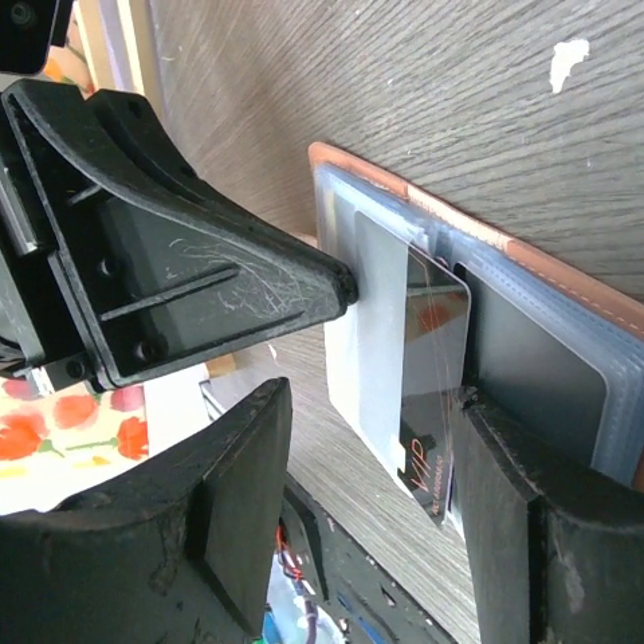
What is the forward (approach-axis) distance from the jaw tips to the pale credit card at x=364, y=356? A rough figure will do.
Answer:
It's 3 centimeters.
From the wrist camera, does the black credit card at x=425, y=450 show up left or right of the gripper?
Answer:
Pretty sure it's right.
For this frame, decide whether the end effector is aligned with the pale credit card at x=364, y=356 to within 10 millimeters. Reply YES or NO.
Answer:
NO.
